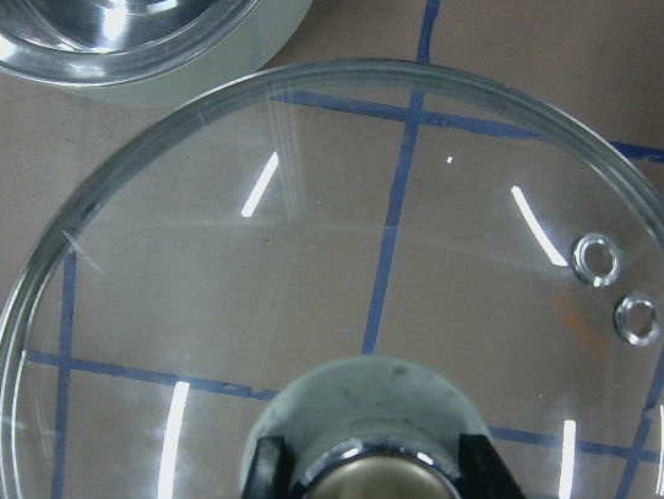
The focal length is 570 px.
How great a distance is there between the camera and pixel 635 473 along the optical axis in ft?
1.382

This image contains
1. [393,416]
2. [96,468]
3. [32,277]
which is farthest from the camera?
[96,468]

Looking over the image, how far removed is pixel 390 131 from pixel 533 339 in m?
0.184

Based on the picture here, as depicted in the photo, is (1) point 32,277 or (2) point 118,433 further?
(2) point 118,433

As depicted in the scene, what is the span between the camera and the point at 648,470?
0.419 metres

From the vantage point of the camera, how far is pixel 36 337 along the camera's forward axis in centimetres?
18.8

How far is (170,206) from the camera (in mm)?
381

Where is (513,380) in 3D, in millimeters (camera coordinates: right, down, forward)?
(141, 101, 439)

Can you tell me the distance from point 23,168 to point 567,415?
0.450 metres

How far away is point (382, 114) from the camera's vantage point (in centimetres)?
40.6

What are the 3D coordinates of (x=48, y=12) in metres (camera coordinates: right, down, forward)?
(-0.179, -0.149, 0.360)

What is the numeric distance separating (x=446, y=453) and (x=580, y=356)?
0.310 m

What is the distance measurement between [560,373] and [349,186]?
0.204 metres

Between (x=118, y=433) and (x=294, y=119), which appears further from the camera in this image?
(x=118, y=433)

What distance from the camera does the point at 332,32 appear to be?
15.99 inches

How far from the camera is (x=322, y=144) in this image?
40.0 centimetres

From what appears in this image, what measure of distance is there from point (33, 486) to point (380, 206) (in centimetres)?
29.1

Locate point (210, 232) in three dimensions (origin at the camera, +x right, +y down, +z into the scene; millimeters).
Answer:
(-86, -12, 404)

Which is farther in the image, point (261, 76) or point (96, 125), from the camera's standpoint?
point (96, 125)

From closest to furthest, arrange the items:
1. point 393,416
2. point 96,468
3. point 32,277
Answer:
point 393,416, point 32,277, point 96,468

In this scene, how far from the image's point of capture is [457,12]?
0.400 metres

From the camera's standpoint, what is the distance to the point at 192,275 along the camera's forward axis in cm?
41.2

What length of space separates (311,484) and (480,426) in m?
0.052
